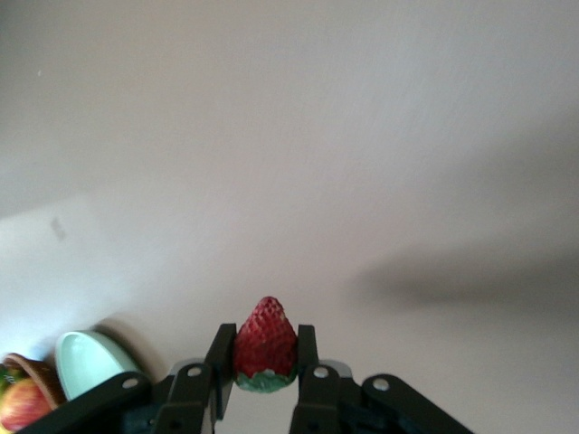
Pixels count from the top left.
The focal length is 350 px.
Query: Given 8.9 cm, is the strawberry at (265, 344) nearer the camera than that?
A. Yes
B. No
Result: B
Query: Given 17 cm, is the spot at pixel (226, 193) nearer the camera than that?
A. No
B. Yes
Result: A
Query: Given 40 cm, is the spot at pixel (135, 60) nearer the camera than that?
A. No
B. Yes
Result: B
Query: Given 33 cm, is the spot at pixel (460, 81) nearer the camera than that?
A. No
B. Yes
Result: B
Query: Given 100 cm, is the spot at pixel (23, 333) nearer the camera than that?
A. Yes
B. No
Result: A
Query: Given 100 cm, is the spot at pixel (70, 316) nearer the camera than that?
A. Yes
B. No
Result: A
